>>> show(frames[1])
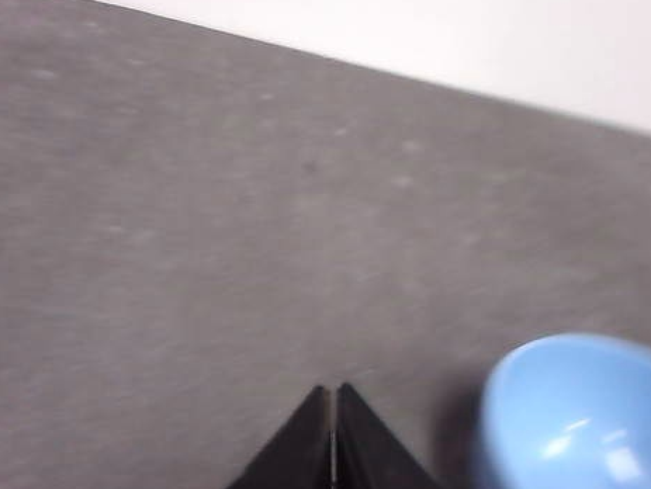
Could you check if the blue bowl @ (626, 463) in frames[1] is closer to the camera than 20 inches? yes
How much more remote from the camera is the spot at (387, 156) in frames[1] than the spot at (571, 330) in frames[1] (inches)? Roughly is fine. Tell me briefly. Estimated 6 inches.
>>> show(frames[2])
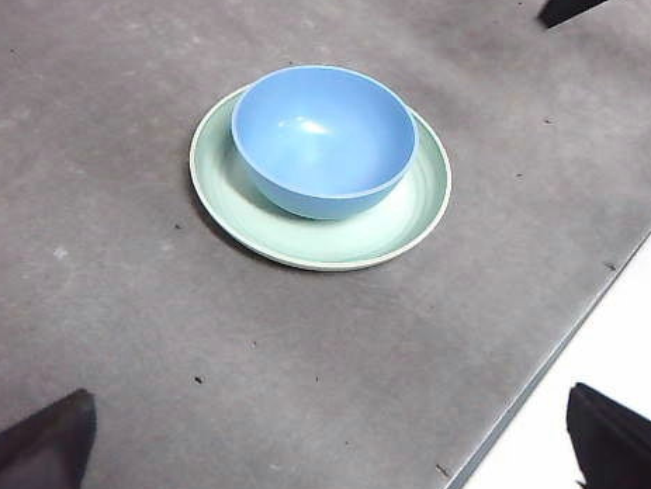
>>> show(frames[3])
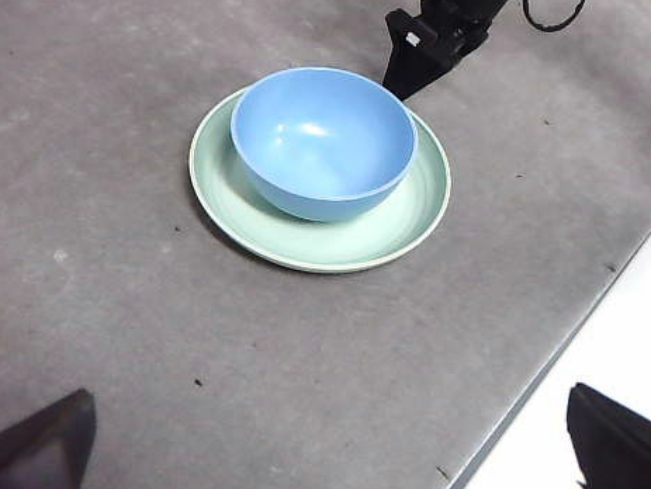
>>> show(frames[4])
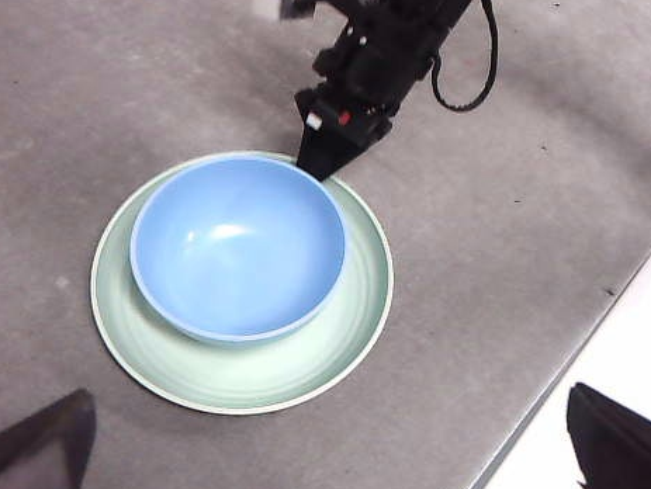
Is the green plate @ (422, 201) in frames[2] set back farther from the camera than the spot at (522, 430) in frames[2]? yes
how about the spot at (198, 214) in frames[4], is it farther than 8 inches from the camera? yes
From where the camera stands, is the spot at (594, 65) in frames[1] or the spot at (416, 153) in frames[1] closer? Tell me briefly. The spot at (416, 153) in frames[1] is the nearer one.
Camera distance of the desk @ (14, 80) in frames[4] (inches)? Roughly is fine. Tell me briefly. 22 inches, roughly.
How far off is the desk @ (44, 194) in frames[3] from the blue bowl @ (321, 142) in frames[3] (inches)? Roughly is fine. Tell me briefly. My estimate is 8 inches.
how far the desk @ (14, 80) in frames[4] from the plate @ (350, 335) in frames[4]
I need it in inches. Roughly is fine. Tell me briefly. Around 15 inches.
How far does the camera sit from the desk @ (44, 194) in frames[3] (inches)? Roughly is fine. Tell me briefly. Roughly 18 inches from the viewpoint.
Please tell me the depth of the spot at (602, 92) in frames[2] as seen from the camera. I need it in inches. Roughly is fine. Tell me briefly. I'd estimate 24 inches.
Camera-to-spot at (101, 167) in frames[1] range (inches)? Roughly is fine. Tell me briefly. Its depth is about 16 inches.
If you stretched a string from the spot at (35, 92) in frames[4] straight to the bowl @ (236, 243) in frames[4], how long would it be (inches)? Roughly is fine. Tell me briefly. Estimated: 10 inches.
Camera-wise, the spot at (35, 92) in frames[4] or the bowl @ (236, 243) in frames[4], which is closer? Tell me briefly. The nearer one is the bowl @ (236, 243) in frames[4].
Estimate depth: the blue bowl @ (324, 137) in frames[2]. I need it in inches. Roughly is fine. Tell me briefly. That's 21 inches.
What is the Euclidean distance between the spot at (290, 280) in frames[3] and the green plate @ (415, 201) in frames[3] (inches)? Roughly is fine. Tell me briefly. It's about 5 inches.
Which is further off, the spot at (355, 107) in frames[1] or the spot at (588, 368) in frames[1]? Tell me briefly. That's the spot at (355, 107) in frames[1].
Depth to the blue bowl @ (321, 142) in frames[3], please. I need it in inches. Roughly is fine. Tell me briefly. 21 inches, roughly.
